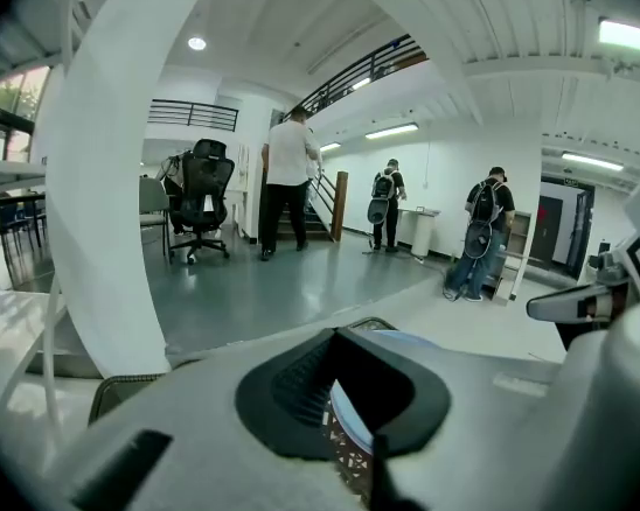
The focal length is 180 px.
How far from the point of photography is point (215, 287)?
3.994 feet

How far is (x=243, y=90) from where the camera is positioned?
429.8cm

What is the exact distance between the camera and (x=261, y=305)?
3.652 ft

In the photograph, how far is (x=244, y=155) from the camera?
99.06 inches

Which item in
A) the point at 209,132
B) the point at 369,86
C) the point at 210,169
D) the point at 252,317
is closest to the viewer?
the point at 252,317

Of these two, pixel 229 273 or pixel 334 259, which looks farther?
pixel 334 259

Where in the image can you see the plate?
(343, 411)

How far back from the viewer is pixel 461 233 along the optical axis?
240.7cm

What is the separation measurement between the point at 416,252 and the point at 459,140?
215.2cm

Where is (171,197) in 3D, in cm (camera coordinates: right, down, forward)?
(-142.0, -51.8, 133.7)

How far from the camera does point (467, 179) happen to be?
2.179m

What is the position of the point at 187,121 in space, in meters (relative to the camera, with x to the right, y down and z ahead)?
(-4.090, -3.925, 3.729)

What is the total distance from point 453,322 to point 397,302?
26.91 inches

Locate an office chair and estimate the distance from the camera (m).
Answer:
(203,195), 1.427 m

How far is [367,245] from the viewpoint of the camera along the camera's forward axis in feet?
10.222

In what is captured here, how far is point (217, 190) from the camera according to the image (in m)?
1.524

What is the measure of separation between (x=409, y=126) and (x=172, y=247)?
376.0 cm

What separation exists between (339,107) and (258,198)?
2.400 m
